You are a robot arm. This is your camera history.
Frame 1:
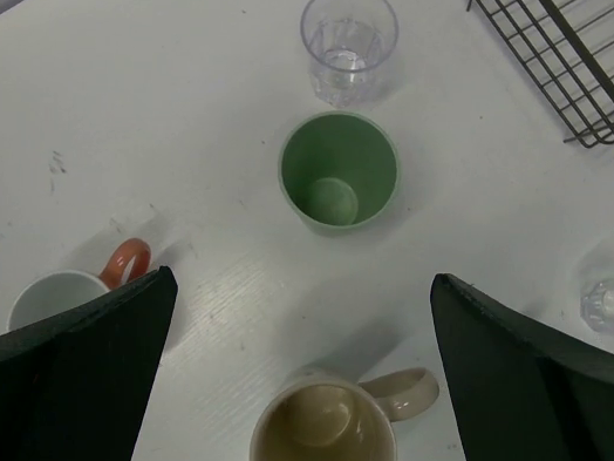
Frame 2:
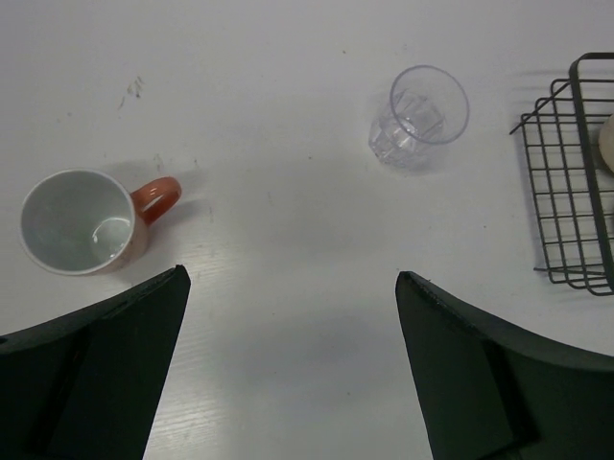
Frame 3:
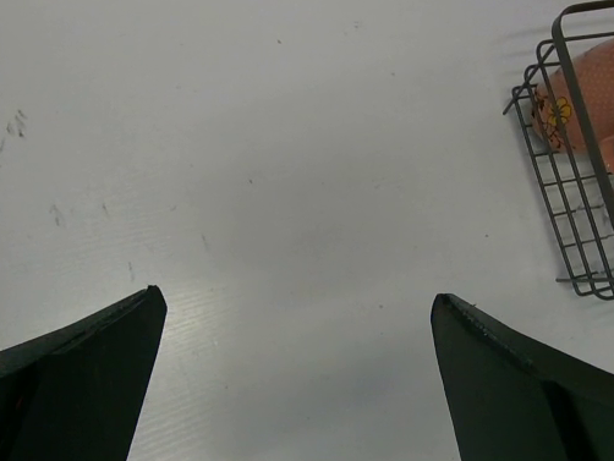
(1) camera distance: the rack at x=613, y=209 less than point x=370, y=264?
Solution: yep
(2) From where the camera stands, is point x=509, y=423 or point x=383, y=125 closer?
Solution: point x=509, y=423
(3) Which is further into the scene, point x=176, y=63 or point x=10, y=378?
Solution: point x=176, y=63
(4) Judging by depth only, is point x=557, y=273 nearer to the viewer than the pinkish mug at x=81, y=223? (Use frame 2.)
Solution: nope
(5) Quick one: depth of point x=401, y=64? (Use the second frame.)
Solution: 47 cm
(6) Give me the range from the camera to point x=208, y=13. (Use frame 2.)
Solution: 43 cm
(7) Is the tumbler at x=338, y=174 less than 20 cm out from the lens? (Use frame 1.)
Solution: nope
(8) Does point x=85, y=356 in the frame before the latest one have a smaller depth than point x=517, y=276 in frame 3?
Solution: yep
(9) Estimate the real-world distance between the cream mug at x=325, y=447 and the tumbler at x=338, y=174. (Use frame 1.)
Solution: 25 cm
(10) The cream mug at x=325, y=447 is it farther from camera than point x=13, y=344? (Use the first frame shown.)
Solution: yep
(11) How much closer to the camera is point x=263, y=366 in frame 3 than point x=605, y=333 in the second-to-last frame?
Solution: 6 cm
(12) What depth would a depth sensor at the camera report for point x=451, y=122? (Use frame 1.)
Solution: 47 cm
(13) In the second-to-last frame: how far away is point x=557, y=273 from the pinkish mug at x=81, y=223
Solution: 53 cm
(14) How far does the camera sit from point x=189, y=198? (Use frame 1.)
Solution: 45 cm
